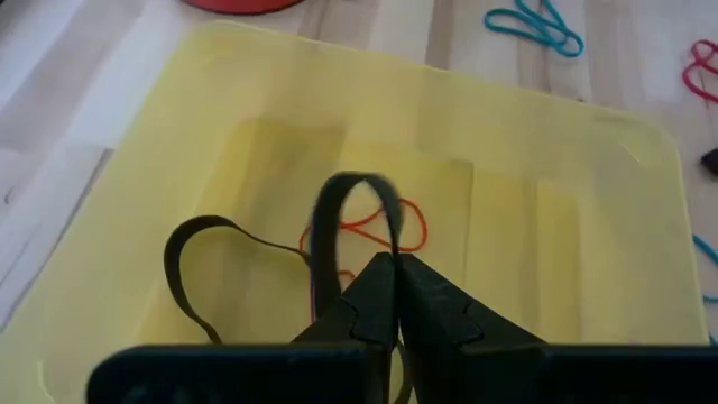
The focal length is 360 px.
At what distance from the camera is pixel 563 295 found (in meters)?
0.211

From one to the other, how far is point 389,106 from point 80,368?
199 millimetres

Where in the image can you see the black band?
[350,184]

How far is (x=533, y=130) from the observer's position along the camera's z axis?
0.207m

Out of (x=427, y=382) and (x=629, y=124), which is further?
(x=629, y=124)

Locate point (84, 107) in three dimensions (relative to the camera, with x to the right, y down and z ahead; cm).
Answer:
(-18.3, -6.5, 23.7)

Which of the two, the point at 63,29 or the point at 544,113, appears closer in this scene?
the point at 544,113

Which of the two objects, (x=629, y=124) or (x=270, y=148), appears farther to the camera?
(x=270, y=148)

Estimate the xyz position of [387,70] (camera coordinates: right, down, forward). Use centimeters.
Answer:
(1.3, -7.2, 19.2)

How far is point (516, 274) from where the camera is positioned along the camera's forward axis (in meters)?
0.213

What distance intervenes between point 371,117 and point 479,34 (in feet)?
0.456

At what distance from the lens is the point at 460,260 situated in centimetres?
21.4

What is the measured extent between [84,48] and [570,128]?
1.065 ft

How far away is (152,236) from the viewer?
187 mm

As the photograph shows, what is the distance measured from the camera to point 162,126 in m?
0.177

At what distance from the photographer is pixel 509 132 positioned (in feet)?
0.701

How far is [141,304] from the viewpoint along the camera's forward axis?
18.7 cm

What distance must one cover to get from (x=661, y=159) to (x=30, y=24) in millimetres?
411
